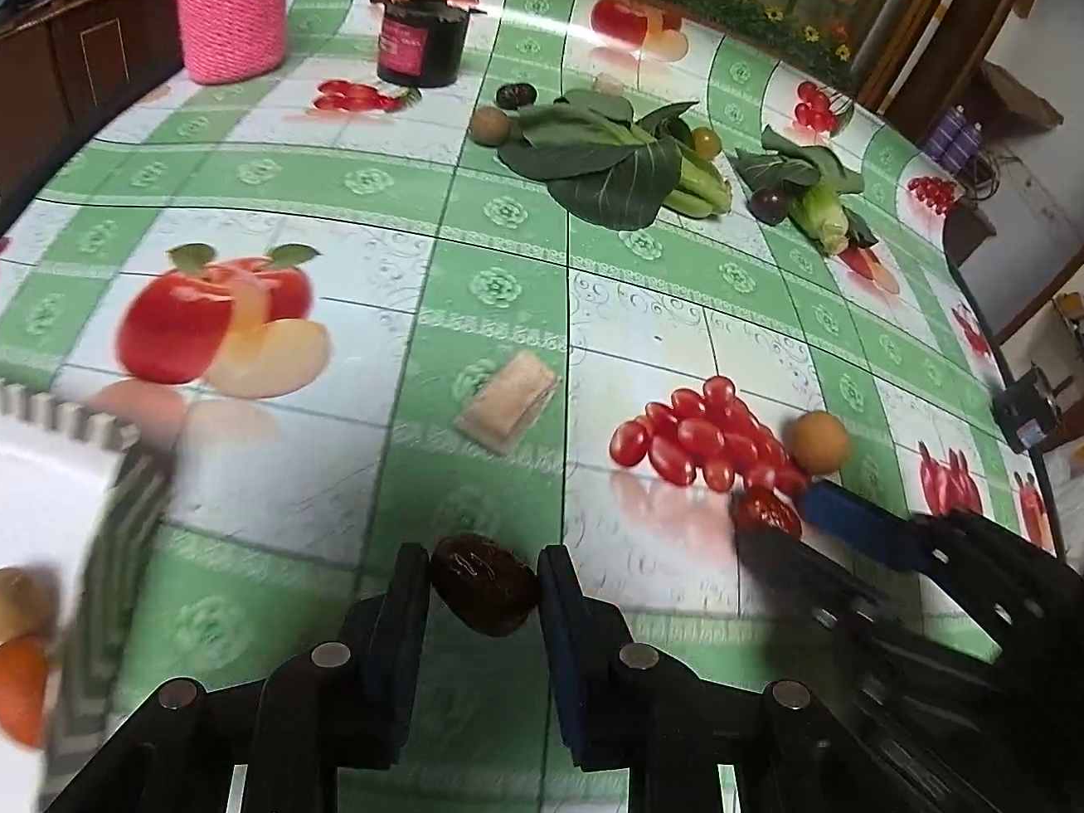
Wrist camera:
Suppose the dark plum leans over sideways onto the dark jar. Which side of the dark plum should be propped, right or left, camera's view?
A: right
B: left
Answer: B
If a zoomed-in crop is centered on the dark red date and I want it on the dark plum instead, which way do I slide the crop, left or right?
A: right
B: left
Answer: A
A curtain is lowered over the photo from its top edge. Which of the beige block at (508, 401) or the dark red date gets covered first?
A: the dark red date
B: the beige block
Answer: B
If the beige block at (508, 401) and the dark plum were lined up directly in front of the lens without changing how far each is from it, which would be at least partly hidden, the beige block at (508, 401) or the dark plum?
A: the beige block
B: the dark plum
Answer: B
